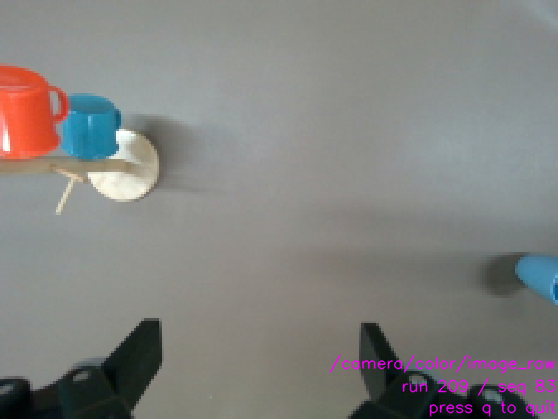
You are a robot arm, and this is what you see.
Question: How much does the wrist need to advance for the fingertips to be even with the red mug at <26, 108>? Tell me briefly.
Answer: Around 17.5 centimetres forward.

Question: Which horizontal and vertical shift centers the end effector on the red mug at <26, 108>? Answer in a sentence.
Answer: I'd say 23.9 centimetres left and 14.9 centimetres up.

